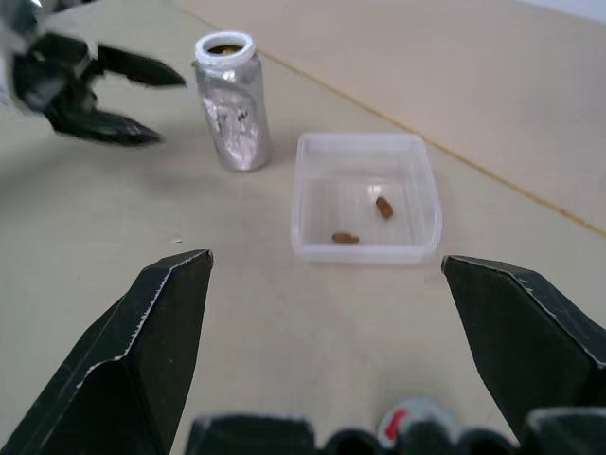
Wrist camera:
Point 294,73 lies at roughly 45.6 centimeters from the camera.
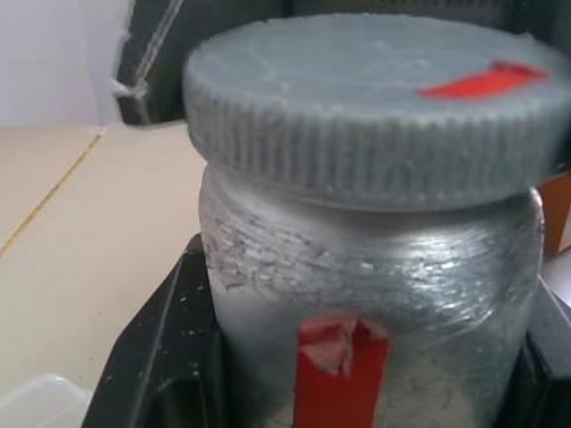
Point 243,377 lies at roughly 6.5 centimeters from the camera.
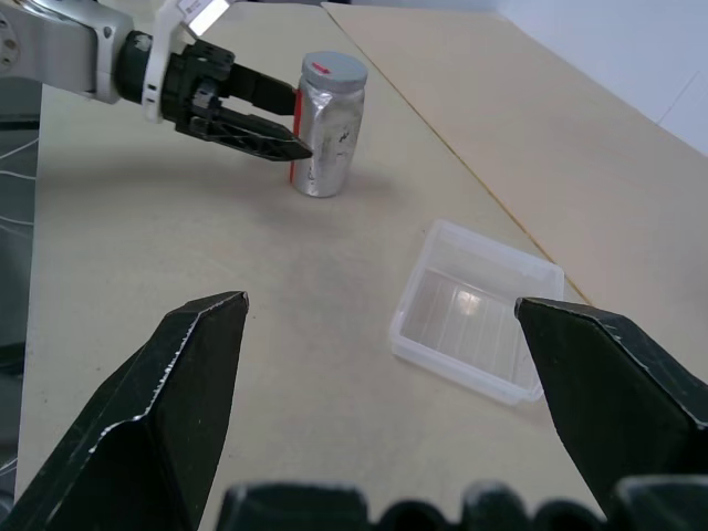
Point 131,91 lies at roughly 31.3 centimeters from the camera.
